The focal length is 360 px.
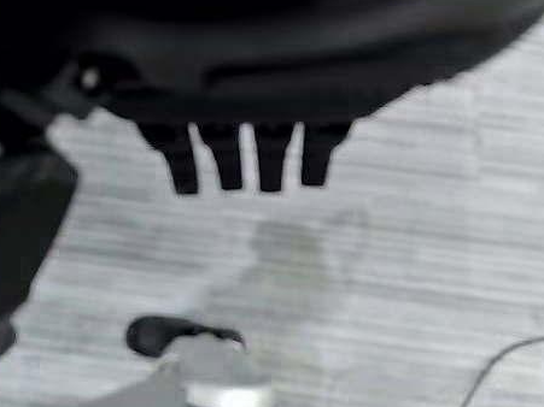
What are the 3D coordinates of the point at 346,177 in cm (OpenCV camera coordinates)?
(12.9, -4.5, 63.6)

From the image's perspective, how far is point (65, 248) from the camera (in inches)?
25.79

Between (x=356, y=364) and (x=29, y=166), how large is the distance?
1.936ft

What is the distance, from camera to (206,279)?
621mm

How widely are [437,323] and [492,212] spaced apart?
0.660 ft

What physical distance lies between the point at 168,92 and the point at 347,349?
591mm

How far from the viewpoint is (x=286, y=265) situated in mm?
615

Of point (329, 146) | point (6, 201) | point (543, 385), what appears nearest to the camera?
point (6, 201)

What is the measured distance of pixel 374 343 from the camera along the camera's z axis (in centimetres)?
57.8

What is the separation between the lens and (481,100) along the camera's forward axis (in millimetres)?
637

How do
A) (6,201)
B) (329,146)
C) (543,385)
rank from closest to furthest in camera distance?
(6,201)
(329,146)
(543,385)

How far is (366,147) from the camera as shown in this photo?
2.110 feet

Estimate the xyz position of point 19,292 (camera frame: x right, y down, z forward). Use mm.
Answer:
(-66, 23, 97)

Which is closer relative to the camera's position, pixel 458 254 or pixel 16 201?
pixel 16 201

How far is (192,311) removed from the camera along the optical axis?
2.005ft

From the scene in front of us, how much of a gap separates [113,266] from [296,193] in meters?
0.34

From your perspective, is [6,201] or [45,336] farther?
[45,336]

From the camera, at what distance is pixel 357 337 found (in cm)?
58.2

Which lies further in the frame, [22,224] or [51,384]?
[51,384]

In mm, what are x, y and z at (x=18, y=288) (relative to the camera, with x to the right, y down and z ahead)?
(-66, 22, 95)

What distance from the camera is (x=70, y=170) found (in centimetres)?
8.6

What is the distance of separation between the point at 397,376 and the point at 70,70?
2.058ft
